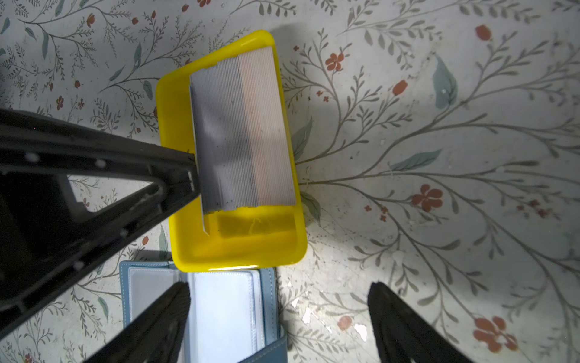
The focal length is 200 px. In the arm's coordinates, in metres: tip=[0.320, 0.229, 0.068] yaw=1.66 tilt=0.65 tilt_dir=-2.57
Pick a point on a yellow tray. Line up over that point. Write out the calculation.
Yellow tray: at (256, 237)
Going straight down, the gripper lands at: (308, 260)
Error right in the image ≈ -0.038 m
Error up in the image ≈ 0.014 m
Image right, in the arm's axes = (cos(yaw), sin(yaw)) = (cos(1.66), sin(1.66)) = (-0.089, 0.996)
Image up, in the arm's axes = (-sin(yaw), cos(yaw)) = (-0.996, -0.089)
Move = error right × image right + error up × image up = -0.038 × (-0.089, 0.996) + 0.014 × (-0.996, -0.089) = (-0.011, -0.039) m
New position = tip + move = (0.320, 0.229) + (-0.011, -0.039) = (0.309, 0.190) m
Distance to move = √((-0.011)² + (-0.039)²) = 0.041 m
Lined up already (within 0.02 m)? 0.041 ≥ 0.02, so no
